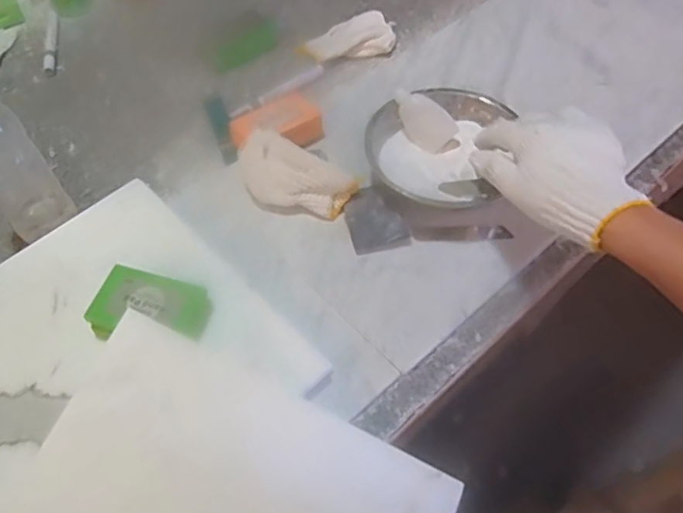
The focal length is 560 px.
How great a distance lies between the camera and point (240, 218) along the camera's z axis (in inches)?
22.50

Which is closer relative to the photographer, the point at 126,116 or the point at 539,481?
the point at 126,116

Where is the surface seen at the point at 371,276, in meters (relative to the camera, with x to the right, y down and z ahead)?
(0.026, 0.019, 0.550)

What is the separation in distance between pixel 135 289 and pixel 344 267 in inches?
7.85

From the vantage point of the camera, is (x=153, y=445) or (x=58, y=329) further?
(x=58, y=329)

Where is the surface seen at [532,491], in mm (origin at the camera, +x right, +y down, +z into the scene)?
(385, 484, 1220)

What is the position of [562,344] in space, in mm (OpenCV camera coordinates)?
(438, 177, 1192)

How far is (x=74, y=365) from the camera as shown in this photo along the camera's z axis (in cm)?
46.6

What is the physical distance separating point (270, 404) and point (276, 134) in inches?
10.75

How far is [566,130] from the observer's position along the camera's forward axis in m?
0.469

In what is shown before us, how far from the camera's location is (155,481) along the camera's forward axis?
1.335 feet

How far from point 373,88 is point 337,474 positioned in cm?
46.9

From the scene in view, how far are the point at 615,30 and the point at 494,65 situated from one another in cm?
16.8

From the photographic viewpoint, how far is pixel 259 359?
1.508 feet

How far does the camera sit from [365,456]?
0.449m

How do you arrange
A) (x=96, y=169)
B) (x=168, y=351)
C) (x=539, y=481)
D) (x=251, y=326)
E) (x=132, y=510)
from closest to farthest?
(x=132, y=510), (x=168, y=351), (x=251, y=326), (x=96, y=169), (x=539, y=481)

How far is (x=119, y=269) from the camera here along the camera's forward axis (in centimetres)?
48.4

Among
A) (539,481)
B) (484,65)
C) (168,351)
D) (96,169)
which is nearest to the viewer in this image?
(168,351)

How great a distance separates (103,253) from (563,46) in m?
0.614

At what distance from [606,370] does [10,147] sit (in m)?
1.101

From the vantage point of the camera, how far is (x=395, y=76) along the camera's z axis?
2.356ft

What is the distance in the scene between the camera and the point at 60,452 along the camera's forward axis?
15.93 inches

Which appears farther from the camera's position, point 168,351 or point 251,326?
point 251,326
